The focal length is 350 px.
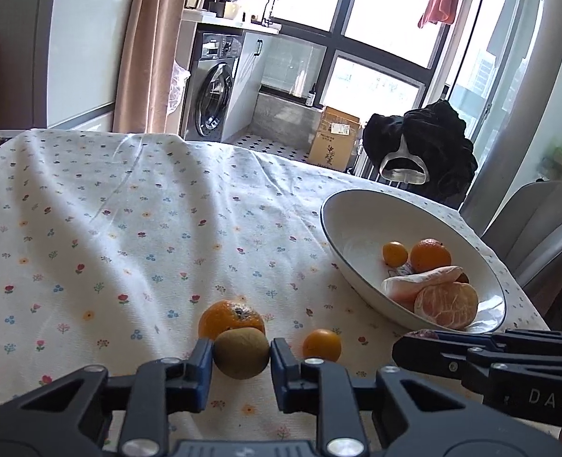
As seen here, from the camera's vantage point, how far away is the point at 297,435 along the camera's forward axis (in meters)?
0.17

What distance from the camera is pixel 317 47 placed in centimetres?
251.0

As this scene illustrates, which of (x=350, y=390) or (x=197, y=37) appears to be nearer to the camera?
(x=350, y=390)

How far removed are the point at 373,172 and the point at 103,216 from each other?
3.724 feet

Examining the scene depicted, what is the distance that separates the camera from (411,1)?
209.8 centimetres

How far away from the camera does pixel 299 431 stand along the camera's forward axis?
0.17 m

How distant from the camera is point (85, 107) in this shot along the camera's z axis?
87.9cm

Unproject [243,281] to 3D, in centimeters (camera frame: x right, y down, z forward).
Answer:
(-2.8, 4.0, 26.0)

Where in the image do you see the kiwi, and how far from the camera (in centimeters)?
(240, 354), 13.0 centimeters

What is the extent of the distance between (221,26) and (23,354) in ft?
5.79

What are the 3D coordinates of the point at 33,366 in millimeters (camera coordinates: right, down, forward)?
(-136, 74, 146)

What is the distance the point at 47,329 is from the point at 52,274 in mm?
49

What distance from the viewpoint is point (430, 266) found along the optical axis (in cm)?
31.8

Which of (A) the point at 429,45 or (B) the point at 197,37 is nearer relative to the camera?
(B) the point at 197,37

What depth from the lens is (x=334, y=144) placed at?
2.45 metres

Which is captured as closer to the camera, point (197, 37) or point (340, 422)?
point (340, 422)

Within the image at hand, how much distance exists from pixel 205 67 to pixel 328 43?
133.8cm

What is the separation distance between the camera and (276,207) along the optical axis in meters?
0.37
